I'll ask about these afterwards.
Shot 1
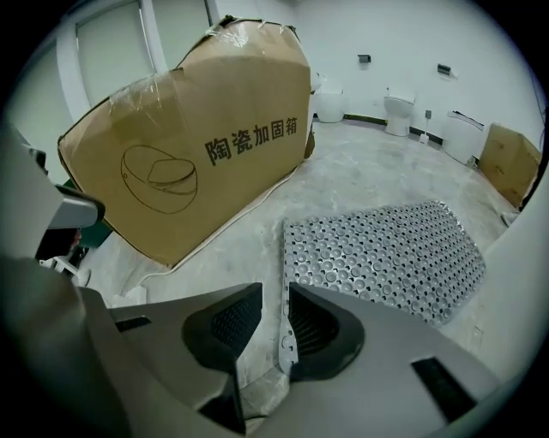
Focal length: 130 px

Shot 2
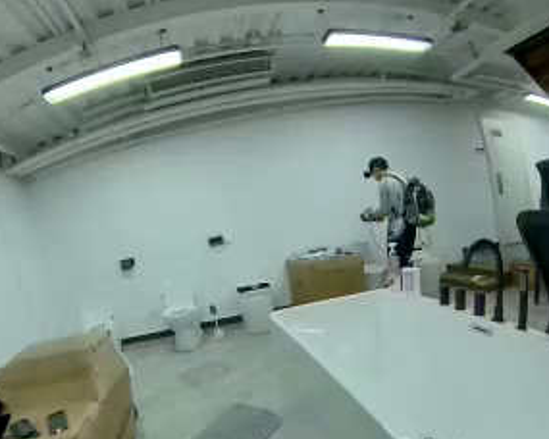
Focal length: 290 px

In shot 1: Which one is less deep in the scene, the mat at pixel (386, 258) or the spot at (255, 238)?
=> the mat at pixel (386, 258)
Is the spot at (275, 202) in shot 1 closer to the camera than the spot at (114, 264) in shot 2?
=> yep
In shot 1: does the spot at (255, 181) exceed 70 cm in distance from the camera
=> nope
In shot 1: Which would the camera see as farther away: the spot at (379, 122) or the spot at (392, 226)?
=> the spot at (379, 122)
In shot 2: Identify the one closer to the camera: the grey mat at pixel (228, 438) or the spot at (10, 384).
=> the spot at (10, 384)
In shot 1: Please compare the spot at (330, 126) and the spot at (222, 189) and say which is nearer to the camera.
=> the spot at (222, 189)
